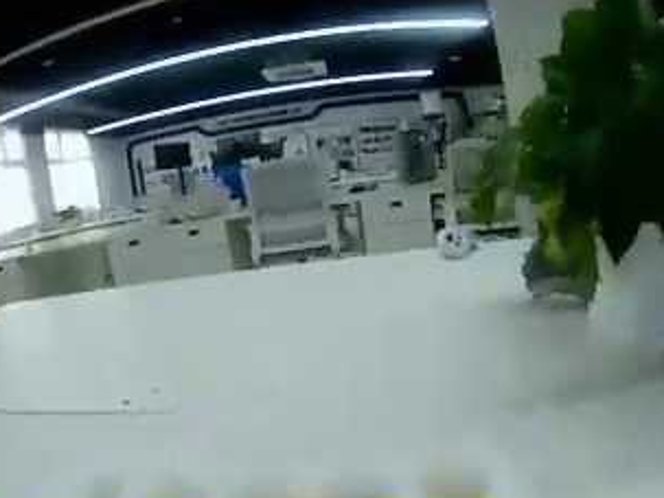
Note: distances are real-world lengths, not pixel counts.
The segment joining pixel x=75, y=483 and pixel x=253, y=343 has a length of 0.191 m.
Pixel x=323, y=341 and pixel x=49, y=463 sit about 0.228 m from each other.
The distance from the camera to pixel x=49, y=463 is 0.211 m.
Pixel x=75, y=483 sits 0.198 m from the camera.
